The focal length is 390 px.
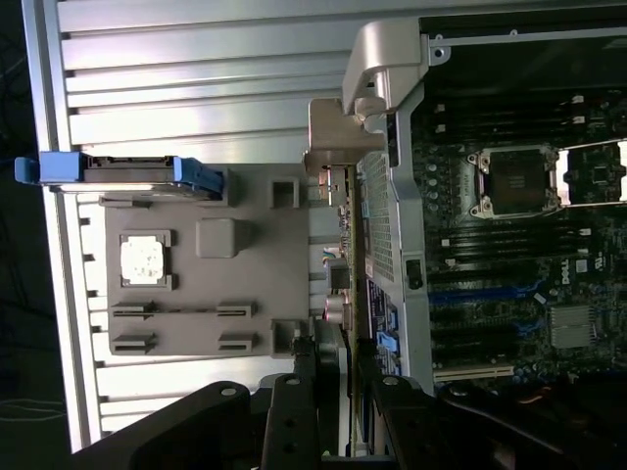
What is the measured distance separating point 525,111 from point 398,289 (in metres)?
0.27

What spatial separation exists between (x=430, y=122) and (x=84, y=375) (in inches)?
18.36

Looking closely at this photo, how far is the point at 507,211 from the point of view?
40.5cm

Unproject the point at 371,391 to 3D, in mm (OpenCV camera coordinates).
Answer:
(17, 43, 110)

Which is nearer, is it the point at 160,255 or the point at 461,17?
the point at 461,17

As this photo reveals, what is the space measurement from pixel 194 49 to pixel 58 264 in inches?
10.96

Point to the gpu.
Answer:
[344, 293]

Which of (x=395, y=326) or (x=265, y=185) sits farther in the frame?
(x=265, y=185)

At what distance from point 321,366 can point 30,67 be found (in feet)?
1.56

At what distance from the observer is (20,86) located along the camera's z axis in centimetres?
124.9

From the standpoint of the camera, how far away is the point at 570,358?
41.5 centimetres

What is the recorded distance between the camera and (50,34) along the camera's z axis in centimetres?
41.3

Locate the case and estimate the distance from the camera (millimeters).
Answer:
(392, 58), 250 millimeters

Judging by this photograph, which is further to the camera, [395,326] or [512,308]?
[512,308]

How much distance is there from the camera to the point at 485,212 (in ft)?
1.33

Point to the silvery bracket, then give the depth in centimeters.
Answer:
(338, 132), 13.4 centimeters

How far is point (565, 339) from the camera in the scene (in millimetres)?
408

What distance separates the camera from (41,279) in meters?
1.25

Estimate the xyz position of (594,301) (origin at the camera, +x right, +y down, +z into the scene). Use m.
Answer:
(0.305, 0.066, 0.413)

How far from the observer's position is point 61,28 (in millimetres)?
412
